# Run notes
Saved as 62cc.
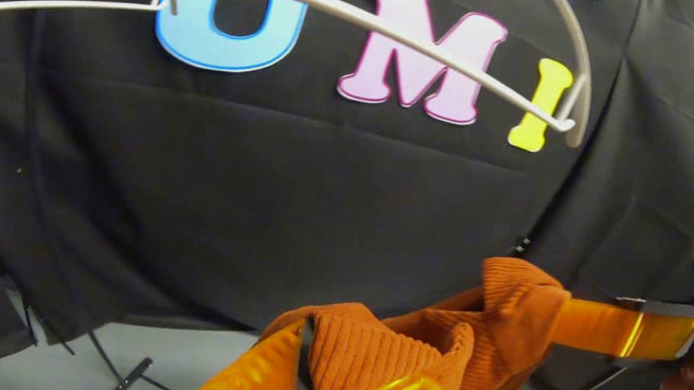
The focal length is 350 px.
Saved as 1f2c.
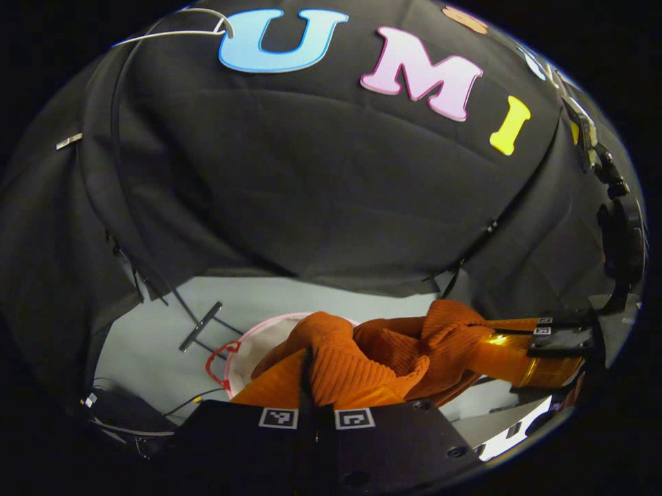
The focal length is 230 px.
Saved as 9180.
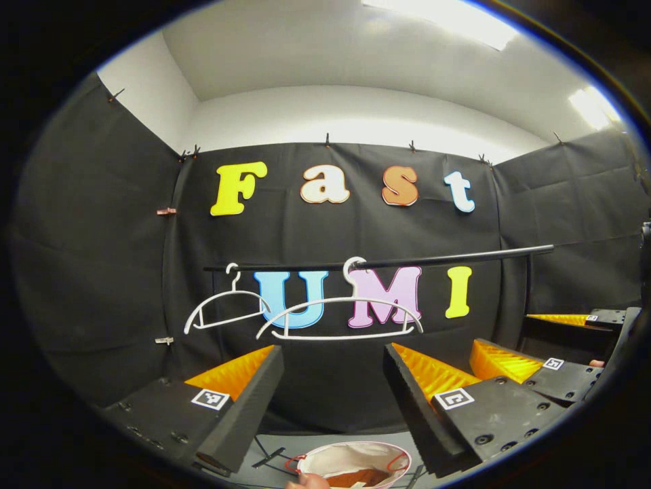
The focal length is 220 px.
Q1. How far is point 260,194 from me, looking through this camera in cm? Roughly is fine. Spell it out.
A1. ninety-nine centimetres

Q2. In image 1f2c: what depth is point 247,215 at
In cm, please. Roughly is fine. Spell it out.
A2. sixty-eight centimetres

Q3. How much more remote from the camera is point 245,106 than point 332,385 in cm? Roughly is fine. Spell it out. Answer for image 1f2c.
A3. thirty-two centimetres

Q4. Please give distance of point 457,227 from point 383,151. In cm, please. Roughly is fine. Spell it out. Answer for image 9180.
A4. fifty-nine centimetres

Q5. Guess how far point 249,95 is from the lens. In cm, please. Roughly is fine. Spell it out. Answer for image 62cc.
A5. sixty centimetres

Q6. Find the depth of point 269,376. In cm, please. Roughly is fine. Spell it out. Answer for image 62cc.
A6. nine centimetres

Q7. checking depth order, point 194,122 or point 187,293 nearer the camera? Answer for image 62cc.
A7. point 194,122

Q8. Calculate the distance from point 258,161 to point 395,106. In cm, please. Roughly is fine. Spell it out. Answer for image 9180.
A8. one hundred seventeen centimetres

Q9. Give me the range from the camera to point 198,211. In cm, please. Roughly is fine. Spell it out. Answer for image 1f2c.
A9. sixty-five centimetres

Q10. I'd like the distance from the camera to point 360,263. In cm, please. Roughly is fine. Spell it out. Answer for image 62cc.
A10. ninety centimetres

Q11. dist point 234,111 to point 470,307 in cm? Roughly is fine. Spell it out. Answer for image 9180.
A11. two hundred eleven centimetres

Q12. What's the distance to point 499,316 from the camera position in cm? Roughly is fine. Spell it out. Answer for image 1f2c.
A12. eighty-five centimetres

